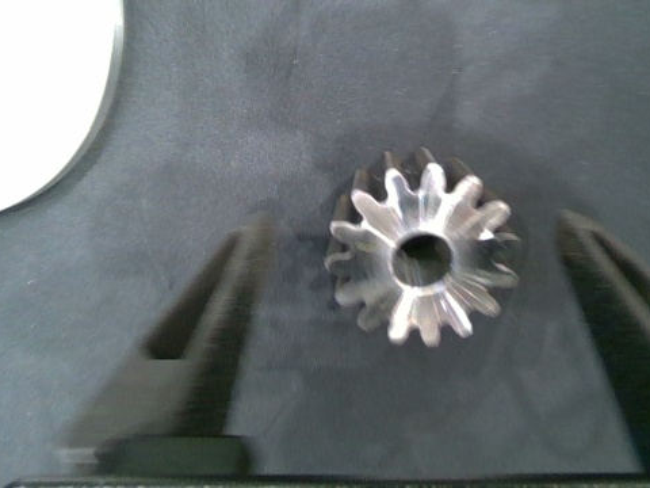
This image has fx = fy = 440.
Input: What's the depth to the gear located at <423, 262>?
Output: 116mm
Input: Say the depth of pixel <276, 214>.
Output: 143mm
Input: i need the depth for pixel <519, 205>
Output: 132mm
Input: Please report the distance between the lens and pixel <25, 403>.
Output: 183mm
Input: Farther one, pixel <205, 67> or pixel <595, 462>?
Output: pixel <595, 462>
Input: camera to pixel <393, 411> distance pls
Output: 166mm
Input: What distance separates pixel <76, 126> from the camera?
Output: 132mm
